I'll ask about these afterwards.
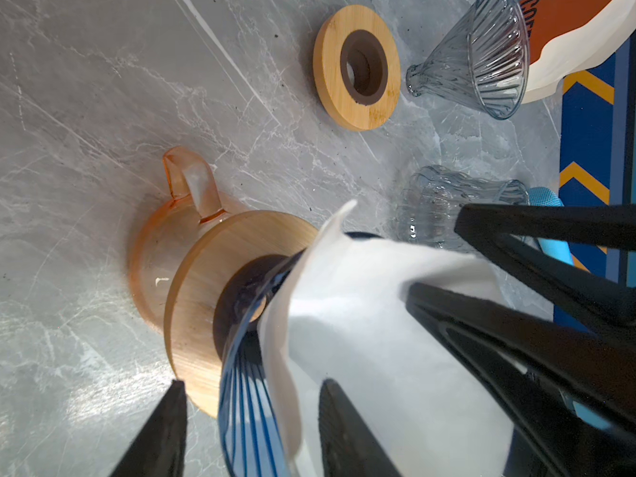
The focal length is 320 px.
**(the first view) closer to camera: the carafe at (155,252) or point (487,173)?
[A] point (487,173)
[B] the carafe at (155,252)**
[B]

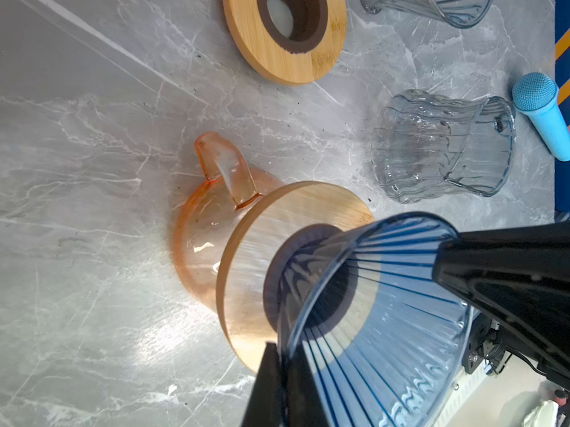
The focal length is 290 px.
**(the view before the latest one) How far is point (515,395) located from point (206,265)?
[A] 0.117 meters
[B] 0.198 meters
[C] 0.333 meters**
[A]

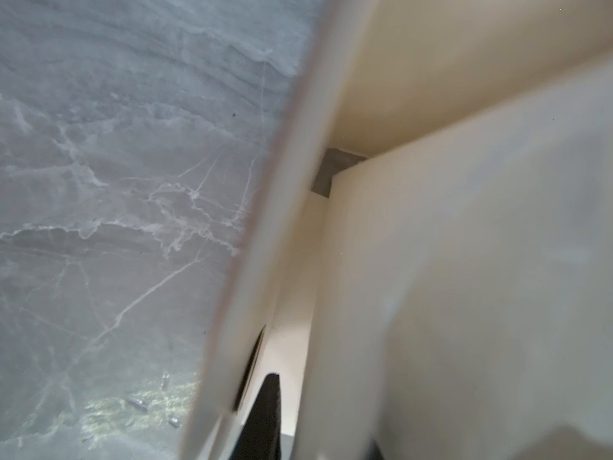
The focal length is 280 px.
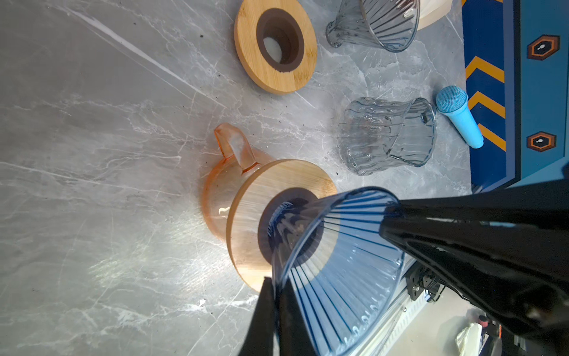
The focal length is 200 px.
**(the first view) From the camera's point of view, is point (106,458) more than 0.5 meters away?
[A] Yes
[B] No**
[B]

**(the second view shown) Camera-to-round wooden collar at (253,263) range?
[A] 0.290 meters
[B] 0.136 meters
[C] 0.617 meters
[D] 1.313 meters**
[B]

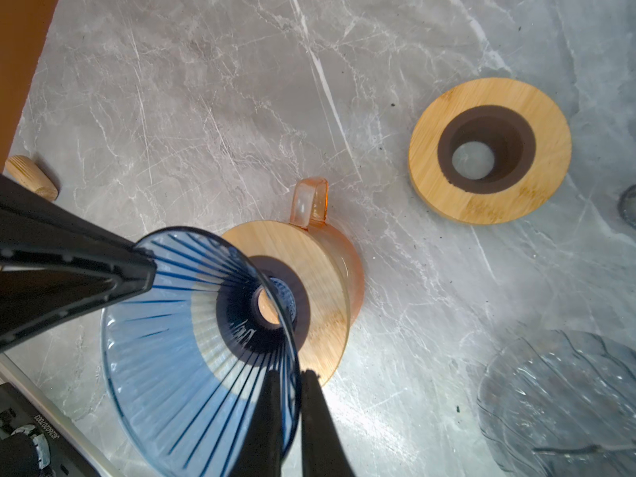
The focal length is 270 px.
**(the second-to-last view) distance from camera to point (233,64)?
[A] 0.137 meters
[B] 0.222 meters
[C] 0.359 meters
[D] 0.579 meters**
[B]

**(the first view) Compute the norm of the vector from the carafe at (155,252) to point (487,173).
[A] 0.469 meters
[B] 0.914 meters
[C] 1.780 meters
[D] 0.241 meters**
[A]

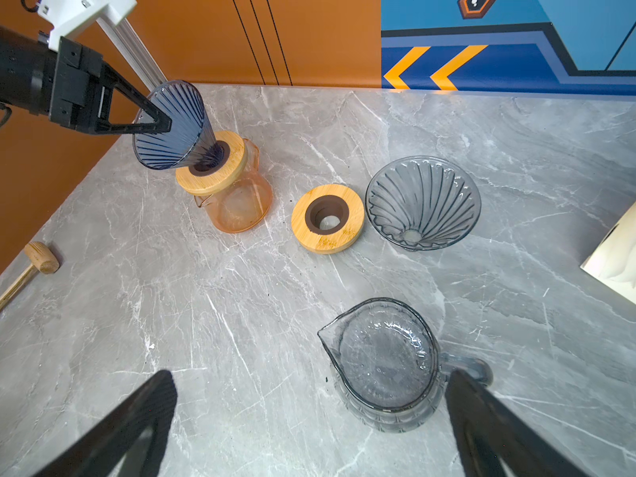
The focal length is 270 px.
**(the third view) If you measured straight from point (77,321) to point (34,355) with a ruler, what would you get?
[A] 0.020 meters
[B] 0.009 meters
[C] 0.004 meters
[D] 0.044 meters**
[A]

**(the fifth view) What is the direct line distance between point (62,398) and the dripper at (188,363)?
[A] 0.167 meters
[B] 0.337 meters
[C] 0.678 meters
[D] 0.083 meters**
[B]

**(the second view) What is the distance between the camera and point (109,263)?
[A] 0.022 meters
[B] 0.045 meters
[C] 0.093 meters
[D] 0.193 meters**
[D]

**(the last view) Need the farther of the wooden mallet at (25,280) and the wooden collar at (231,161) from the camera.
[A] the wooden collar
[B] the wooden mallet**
[B]

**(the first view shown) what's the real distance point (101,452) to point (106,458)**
0.006 meters

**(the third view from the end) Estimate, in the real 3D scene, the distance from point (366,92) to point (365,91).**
0.004 meters

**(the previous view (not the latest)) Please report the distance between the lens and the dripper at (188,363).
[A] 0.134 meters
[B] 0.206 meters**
[A]

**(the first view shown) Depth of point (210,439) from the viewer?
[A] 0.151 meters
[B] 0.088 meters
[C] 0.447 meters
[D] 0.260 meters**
[D]

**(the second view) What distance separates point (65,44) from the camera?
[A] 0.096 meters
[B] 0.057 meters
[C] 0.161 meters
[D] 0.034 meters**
[C]

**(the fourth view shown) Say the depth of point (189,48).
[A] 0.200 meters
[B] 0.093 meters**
[A]

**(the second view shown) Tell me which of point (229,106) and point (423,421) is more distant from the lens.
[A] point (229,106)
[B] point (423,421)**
[A]

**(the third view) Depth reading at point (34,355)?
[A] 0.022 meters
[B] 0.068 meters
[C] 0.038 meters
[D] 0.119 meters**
[D]

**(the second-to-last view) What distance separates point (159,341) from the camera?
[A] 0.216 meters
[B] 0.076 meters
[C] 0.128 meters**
[C]

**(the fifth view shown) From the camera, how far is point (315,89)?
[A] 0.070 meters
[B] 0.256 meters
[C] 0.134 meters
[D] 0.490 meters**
[B]

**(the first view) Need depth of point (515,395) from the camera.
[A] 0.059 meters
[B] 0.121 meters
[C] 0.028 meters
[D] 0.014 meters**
[B]

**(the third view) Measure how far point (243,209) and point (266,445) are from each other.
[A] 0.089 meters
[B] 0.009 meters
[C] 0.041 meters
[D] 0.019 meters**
[A]

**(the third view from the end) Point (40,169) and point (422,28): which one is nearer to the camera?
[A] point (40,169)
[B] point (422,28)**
[A]

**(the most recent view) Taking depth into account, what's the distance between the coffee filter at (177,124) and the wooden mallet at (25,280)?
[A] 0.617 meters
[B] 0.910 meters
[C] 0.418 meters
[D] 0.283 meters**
[C]

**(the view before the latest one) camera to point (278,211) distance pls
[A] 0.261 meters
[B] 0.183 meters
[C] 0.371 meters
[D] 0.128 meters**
[A]

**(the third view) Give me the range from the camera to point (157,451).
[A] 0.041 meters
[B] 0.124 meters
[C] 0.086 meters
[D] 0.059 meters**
[B]

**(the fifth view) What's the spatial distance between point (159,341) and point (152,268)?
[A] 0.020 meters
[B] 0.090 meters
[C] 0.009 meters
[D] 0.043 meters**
[D]

